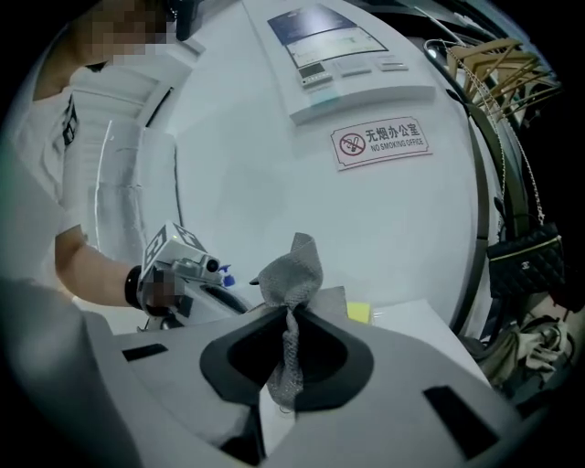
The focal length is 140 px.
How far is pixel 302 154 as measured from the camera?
34.6 centimetres

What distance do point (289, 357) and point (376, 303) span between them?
34.4 cm

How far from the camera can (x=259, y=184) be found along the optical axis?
0.398 metres

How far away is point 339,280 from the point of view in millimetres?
352

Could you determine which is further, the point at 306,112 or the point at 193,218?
the point at 193,218

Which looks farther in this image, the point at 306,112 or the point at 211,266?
the point at 306,112

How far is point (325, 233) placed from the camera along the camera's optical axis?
35.2 cm

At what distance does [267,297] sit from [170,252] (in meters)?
0.125

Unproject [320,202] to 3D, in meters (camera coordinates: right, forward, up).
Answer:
(0.071, 0.347, 0.086)

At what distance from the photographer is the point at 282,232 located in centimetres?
39.0

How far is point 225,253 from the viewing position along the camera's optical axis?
0.471m

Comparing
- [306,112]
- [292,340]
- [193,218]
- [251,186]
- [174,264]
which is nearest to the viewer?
[292,340]

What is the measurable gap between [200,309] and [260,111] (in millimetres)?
555

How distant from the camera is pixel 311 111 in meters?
0.293

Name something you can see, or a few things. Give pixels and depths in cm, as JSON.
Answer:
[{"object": "grey cloth", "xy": [293, 268], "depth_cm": 10.8}]

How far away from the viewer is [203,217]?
49.2 centimetres

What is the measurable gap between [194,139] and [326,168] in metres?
0.626

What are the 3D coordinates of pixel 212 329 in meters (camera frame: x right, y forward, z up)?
(-0.047, 0.064, -0.055)
